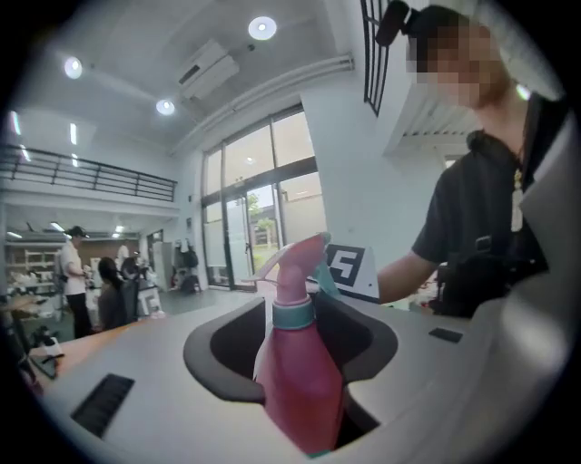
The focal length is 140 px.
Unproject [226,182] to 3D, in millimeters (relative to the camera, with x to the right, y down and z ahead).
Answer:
(-1631, -1207, 3150)

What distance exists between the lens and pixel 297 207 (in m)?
2.61

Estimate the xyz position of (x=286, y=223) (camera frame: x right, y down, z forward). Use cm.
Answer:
(-10.1, -14.1, 268.1)

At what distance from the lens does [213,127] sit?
8.874 ft

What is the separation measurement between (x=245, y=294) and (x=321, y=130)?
3.54 m

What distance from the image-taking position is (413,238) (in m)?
1.70

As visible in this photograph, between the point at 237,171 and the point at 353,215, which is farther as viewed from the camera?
the point at 237,171

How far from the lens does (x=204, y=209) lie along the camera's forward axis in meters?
3.38

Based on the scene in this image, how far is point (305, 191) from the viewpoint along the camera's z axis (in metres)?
2.56

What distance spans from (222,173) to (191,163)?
3.723 feet

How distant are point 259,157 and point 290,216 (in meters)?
1.58

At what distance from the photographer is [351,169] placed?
6.568 ft

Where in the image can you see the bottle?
(300,381)

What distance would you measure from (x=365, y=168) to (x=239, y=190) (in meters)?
2.63

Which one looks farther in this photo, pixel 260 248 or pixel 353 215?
pixel 260 248

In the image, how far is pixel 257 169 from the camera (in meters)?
2.86

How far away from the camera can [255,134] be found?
9.591ft

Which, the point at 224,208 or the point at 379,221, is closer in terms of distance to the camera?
the point at 379,221
